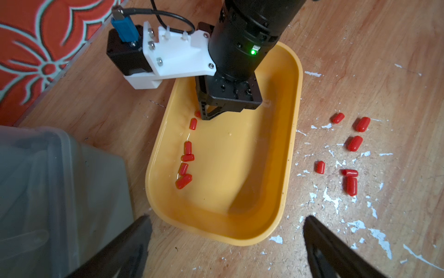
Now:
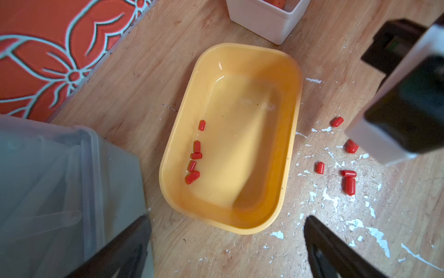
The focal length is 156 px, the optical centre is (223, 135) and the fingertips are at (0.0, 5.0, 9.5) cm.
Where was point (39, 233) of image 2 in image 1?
out of view
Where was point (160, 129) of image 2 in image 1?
[148, 128]
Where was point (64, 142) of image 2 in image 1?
[28, 147]
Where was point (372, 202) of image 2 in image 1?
[374, 202]
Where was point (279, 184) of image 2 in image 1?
[280, 188]
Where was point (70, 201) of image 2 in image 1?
[34, 219]
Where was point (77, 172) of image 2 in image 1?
[42, 183]
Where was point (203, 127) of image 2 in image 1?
[194, 126]
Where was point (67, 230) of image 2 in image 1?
[30, 255]
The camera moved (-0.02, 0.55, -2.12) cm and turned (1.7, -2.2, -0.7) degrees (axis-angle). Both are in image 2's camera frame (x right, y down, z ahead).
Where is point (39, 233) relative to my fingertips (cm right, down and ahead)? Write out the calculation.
Match in image 1: out of view, so can't triangulate
Depth by eye ≈ 11.9 cm
Right of the camera ≈ -14.2 cm
Down from the camera ≈ 7.0 cm
From the fingertips = (right, down, depth) - fingertips = (-14.2, 7.0, 11.9) - (0.0, 5.0, 9.5) = (-14.2, 2.0, 2.4) cm
Between the fingers? no
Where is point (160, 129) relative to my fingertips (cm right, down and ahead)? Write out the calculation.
Match in image 1: (148, 128)
Lens distortion: small
With the camera's turn undone = (148, 128) rotated by (-1.7, 2.2, 0.7) degrees = (155, 132)
Disparity in x = 155 - 160 = -5 px, too small to triangulate
Depth by eye ≈ 30.0 cm
Right of the camera ≈ -12.2 cm
Down from the camera ≈ -0.9 cm
From the fingertips = (right, down, depth) - fingertips = (-12.2, -0.9, 30.0) - (0.0, 5.0, 9.5) = (-12.2, -5.9, 20.5) cm
Between the fingers? no
